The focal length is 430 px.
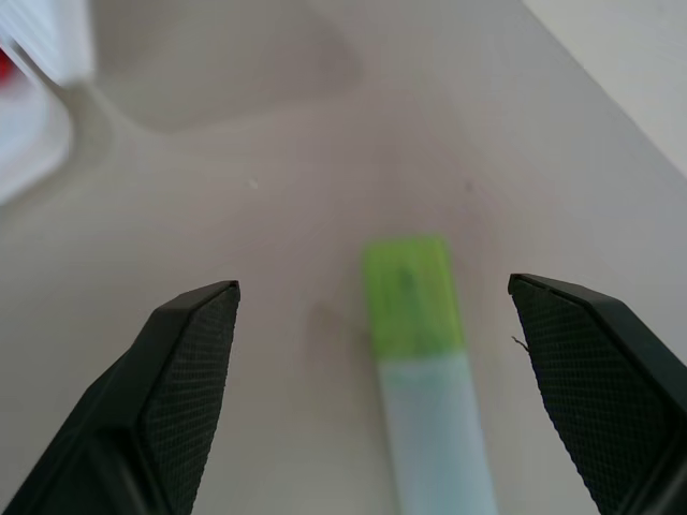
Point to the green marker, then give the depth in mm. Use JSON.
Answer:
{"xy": [419, 355], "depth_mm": 117}

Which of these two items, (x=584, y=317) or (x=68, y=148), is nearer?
(x=584, y=317)

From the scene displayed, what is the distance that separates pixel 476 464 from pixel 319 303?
0.059 meters

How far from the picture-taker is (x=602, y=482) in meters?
0.069

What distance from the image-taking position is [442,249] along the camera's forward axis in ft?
0.406

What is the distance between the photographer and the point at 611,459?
0.220ft

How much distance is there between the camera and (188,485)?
7.0 centimetres

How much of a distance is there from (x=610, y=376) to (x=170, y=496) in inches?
2.75

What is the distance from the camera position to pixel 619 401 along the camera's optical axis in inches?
2.54

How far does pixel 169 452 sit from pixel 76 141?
0.383 feet

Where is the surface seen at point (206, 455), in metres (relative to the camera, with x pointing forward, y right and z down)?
(0.079, -0.024, 0.037)

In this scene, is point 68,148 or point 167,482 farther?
point 68,148

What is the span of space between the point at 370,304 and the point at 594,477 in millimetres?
65

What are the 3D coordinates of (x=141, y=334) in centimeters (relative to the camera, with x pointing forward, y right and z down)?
(6.9, -3.1, 1.2)

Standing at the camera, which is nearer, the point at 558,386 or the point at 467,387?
the point at 558,386

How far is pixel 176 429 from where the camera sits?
65 mm

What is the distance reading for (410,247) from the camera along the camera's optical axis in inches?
4.89

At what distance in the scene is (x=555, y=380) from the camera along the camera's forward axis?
0.273 feet
